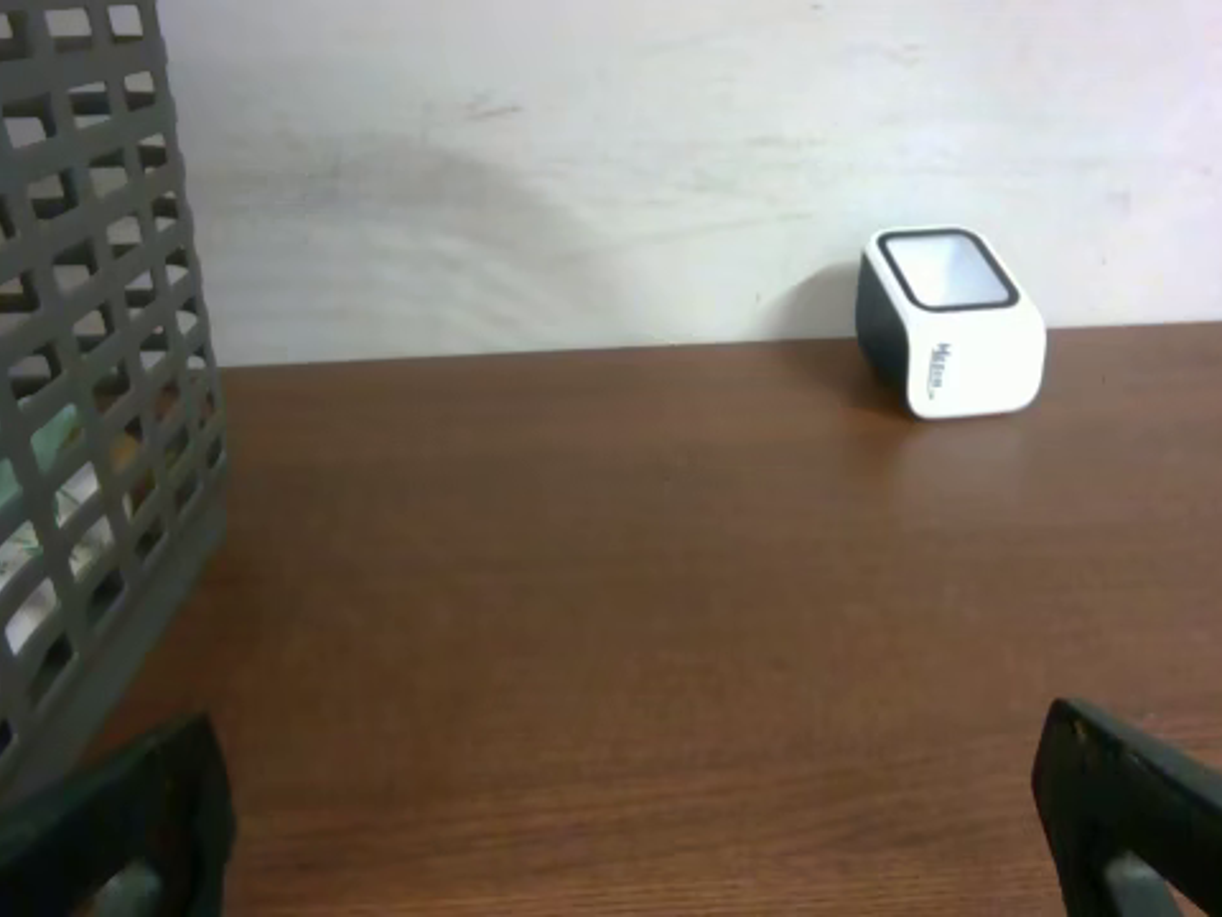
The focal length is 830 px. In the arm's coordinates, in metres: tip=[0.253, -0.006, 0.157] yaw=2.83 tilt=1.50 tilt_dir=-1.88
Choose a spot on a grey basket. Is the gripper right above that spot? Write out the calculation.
Grey basket: at (8, 266)
Spot straight below the gripper: below the picture
Offset right in the picture ≈ -0.179 m
Offset up in the picture ≈ 0.161 m
Picture right, in the arm's axes = (cos(yaw), sin(yaw)) = (cos(2.83), sin(2.83)) = (-0.952, 0.307)
Picture up, in the arm's axes = (-sin(yaw), cos(yaw)) = (-0.307, -0.952)
Move = offset right · picture right + offset up · picture up = -0.179 · (-0.952, 0.307) + 0.161 · (-0.307, -0.952) = (0.121, -0.208) m
Goal = tip + move = (0.253, -0.006) + (0.121, -0.208) = (0.374, -0.214) m
Distance to move = √(0.121² + (-0.208)²) = 0.241 m
Lined up (within 0.02 m)? 0.241 ≥ 0.02, so no
